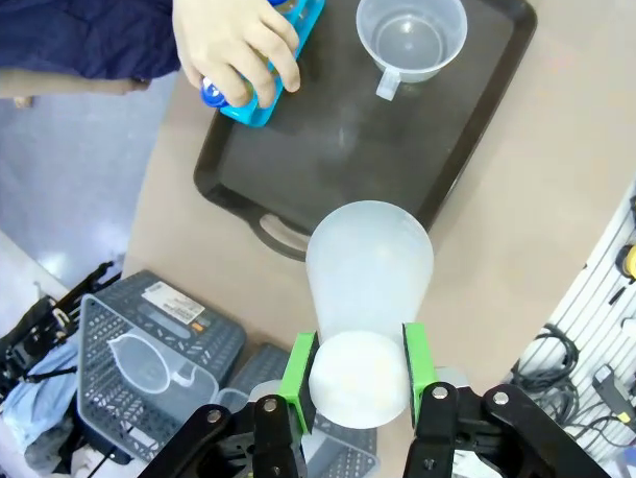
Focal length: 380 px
Q: For the spot at (x=562, y=199) and the flask at (x=368, y=264), which is farther from the camera? Return JSON.
A: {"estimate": "spot at (x=562, y=199)"}
Q: Checking: how far is the spot at (x=541, y=446) from my camera right now, in mm? Return JSON.
A: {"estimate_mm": 73}
Q: Judge whether the spot at (x=326, y=256) lies more than 300 mm away from the camera. Return JSON.
A: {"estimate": false}
Q: In terms of depth, which comes first from the camera: the spot at (x=526, y=292) or the spot at (x=11, y=312)? Return JSON.
A: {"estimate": "spot at (x=526, y=292)"}
Q: Identify the one closer to the camera: the spot at (x=293, y=425) or the spot at (x=474, y=80). Return JSON.
A: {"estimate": "spot at (x=293, y=425)"}
Q: Distance between the spot at (x=474, y=80) and the flask at (x=368, y=264) please
Answer in mm. Return JSON.
A: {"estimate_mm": 316}
